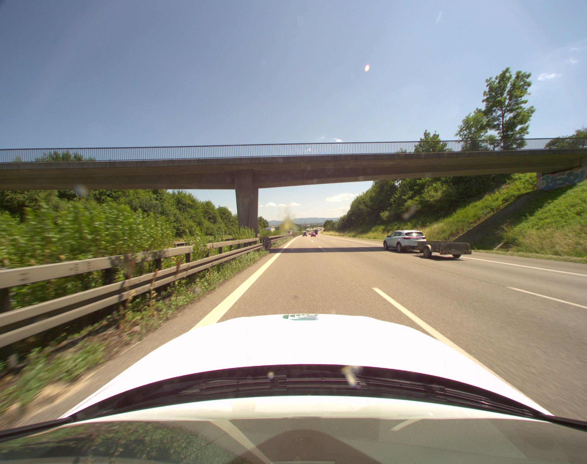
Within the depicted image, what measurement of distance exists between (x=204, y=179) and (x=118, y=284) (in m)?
15.3

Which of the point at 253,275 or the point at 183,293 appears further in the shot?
the point at 253,275

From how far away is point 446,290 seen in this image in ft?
18.8

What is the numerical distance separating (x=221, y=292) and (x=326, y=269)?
15.1 ft

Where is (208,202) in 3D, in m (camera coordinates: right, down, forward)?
(-27.56, -8.64, 68.24)

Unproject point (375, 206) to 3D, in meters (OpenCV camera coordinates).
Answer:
(22.09, -6.73, 62.04)

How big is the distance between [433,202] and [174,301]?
37.8 meters

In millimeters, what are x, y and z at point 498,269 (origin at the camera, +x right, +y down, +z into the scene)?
(7886, 1500, 8639)

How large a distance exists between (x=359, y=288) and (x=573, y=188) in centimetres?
2578

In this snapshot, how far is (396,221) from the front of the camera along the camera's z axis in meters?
45.4

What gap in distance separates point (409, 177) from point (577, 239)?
11307mm

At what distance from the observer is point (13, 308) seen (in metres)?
2.51

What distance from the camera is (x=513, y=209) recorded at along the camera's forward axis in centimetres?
2219

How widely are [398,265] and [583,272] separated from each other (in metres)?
5.99

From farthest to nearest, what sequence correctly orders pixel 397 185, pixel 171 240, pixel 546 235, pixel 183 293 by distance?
pixel 397 185, pixel 546 235, pixel 183 293, pixel 171 240

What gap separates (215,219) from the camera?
68.1 m

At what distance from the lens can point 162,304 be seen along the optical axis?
4.37m

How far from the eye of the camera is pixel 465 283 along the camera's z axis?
6.41 metres

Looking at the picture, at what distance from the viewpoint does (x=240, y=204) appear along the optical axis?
17.3m

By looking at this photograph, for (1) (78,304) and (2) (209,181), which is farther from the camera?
(2) (209,181)

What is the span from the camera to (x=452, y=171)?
19938 millimetres

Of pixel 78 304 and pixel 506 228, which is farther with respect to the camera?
pixel 506 228

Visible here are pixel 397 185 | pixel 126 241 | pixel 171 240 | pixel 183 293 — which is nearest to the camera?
pixel 126 241
